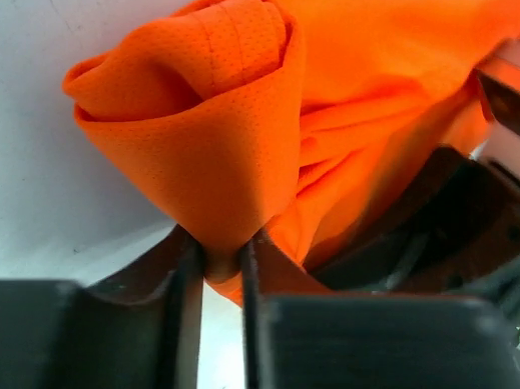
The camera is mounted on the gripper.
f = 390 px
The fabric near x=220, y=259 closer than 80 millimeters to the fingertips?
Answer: yes
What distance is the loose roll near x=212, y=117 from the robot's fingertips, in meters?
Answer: 0.070 meters
